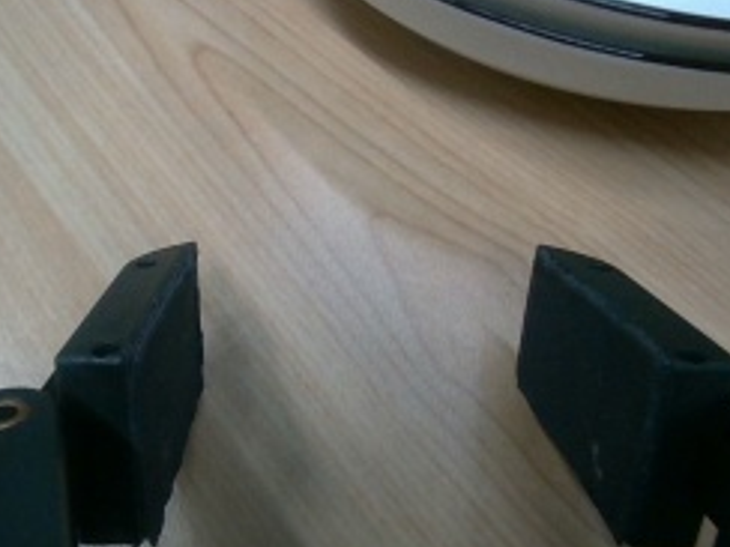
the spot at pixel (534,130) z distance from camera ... 14 centimeters
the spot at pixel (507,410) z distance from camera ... 11 centimeters
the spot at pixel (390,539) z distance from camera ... 10 centimeters
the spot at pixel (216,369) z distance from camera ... 11 centimeters
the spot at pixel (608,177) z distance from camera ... 13 centimeters
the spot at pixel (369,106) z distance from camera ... 14 centimeters
